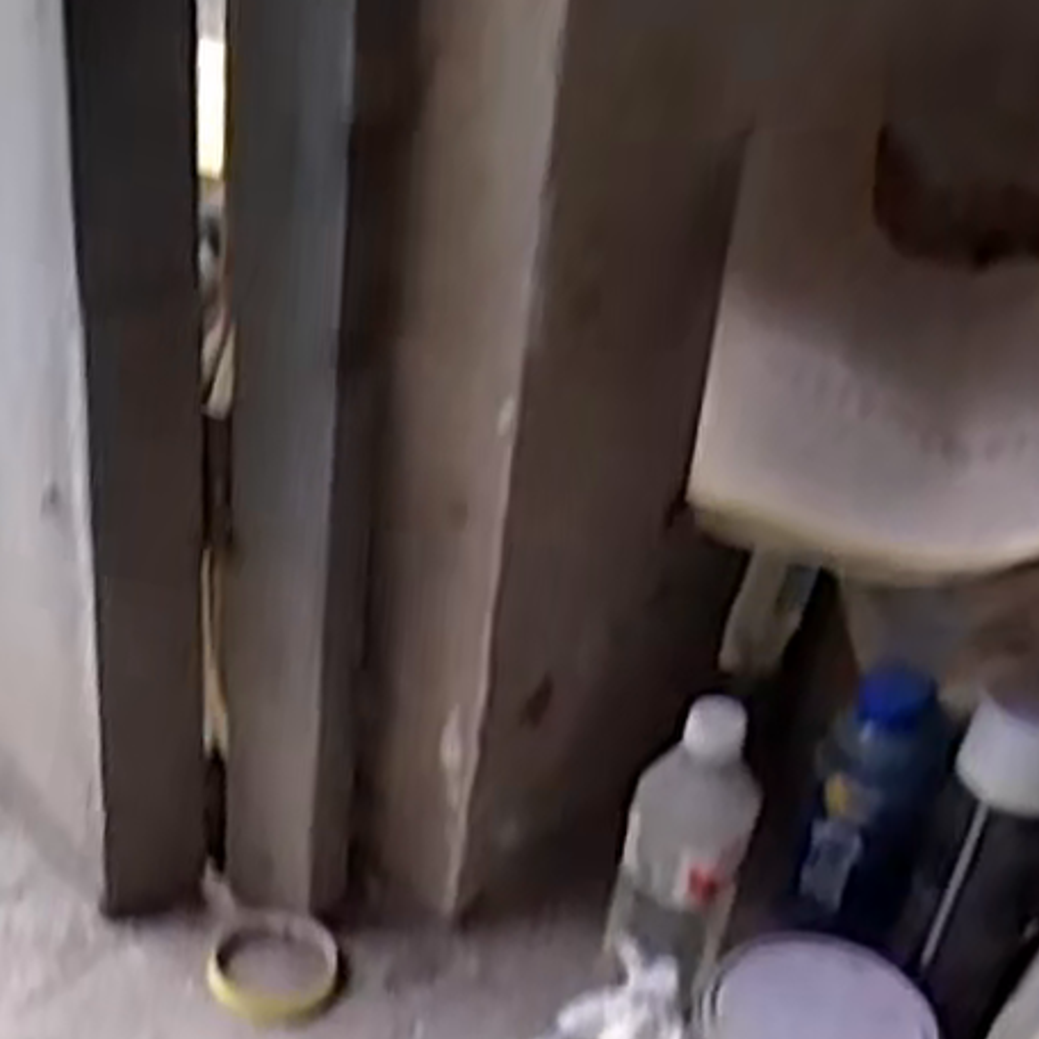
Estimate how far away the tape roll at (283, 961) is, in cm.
111.4
